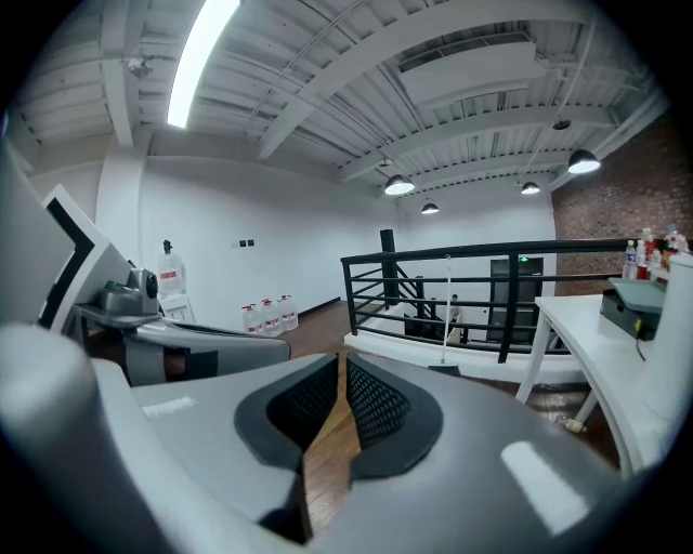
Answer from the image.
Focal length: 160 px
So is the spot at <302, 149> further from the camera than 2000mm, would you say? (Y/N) Y
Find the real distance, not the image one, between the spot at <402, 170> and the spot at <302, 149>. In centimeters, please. About 255.9cm.
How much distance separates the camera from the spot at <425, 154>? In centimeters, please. Maybe 292.9cm.
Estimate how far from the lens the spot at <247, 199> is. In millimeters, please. 2047mm.
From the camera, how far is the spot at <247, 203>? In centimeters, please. Roughly 205.4cm from the viewpoint.
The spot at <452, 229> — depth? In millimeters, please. Somewhere near 5069mm.
